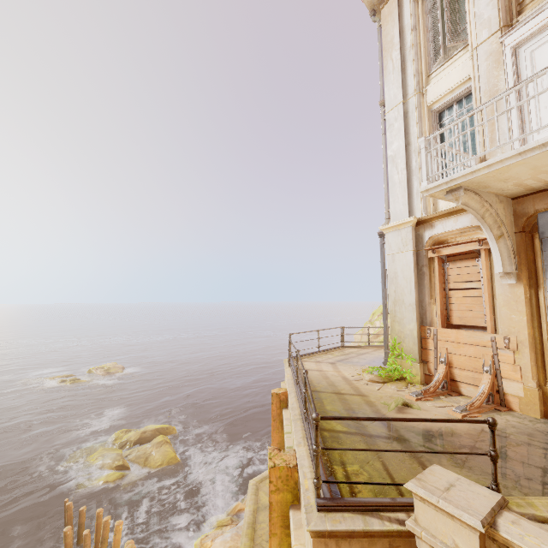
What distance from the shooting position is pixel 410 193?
8.38m

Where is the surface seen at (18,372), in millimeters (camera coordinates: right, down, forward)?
(-40257, 15577, 43156)

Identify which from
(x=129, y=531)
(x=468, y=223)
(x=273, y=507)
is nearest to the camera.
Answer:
(x=273, y=507)

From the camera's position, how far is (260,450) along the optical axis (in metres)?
20.6

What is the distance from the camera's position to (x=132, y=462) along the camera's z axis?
695 inches

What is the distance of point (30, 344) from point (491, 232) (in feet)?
315

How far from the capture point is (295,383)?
7512mm

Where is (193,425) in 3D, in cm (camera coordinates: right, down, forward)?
(-726, 1371, 2486)

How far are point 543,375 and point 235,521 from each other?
13.8 meters

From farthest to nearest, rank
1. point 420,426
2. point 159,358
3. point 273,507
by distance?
point 159,358 > point 420,426 > point 273,507

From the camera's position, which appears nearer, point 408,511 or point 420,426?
point 408,511

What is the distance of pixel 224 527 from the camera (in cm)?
1236

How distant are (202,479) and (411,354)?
54.5 ft

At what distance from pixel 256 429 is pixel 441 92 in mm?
25582

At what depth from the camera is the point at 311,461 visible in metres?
3.98

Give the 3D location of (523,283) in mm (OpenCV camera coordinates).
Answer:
(5277, 208, 5793)

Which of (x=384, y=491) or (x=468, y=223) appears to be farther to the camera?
(x=468, y=223)

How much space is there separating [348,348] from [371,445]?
9.14 m

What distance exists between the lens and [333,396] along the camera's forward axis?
266 inches

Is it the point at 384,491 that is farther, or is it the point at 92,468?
the point at 92,468

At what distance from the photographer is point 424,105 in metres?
8.25

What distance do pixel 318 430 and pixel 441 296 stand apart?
6.03 metres

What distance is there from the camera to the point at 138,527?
13711 millimetres
